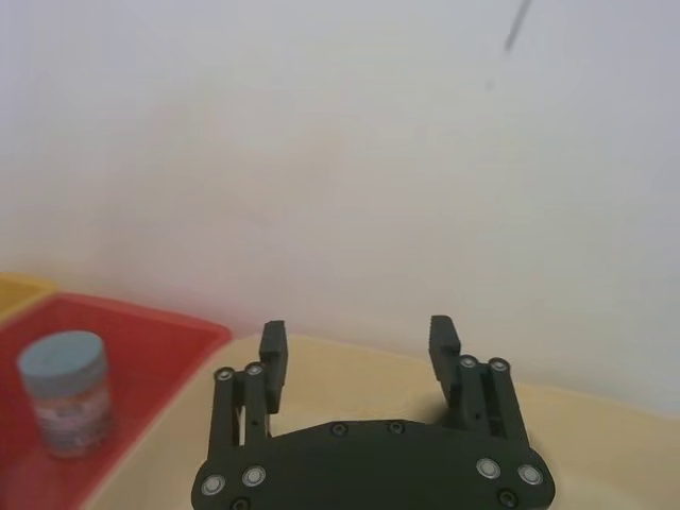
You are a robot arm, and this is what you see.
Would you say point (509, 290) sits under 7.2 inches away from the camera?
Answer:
Nope.
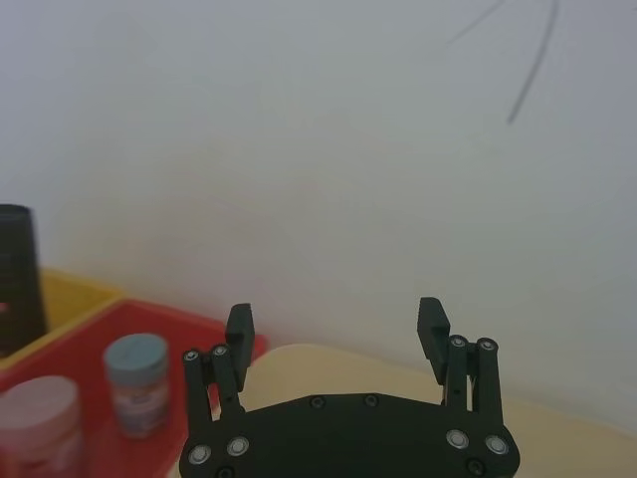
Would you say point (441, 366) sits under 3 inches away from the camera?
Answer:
Nope.
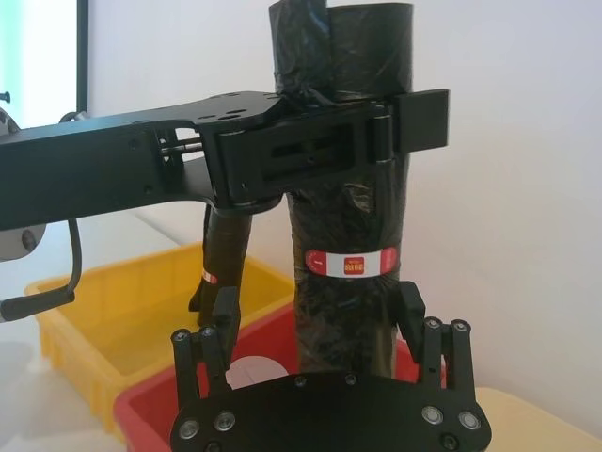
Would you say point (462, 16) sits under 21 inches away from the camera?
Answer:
Yep.
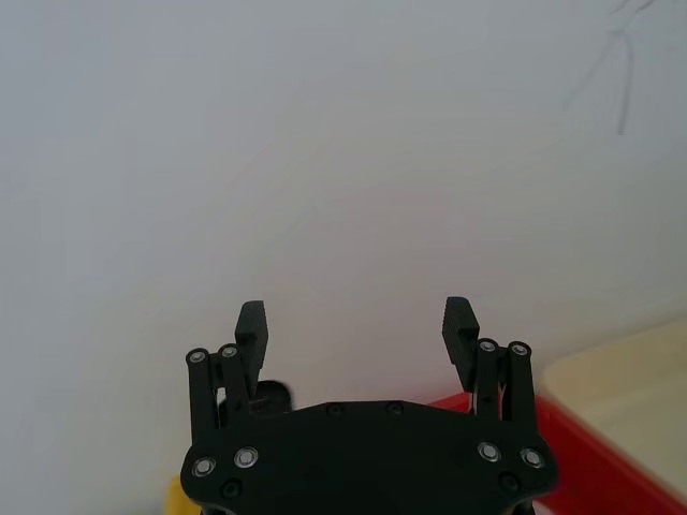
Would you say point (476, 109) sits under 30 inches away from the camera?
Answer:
Yep.
